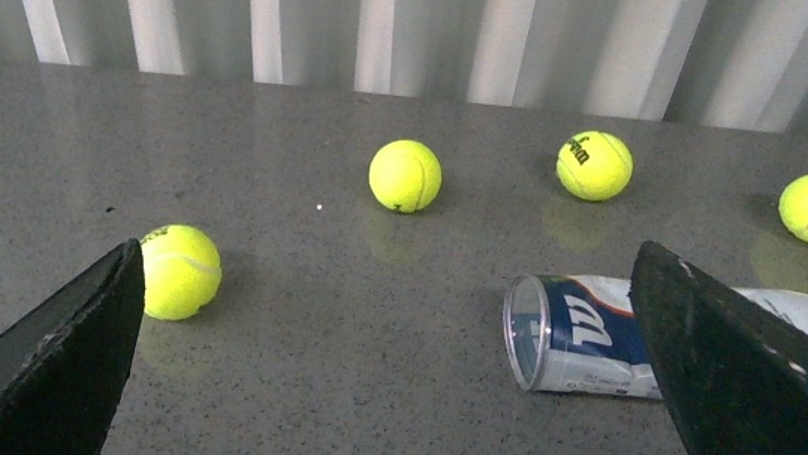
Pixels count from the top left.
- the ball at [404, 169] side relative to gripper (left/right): right
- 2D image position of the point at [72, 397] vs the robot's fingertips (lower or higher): lower
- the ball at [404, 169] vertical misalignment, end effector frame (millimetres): 218 down
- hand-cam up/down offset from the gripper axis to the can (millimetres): 212 down
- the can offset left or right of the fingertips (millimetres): 140 right
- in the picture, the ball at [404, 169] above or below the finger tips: above
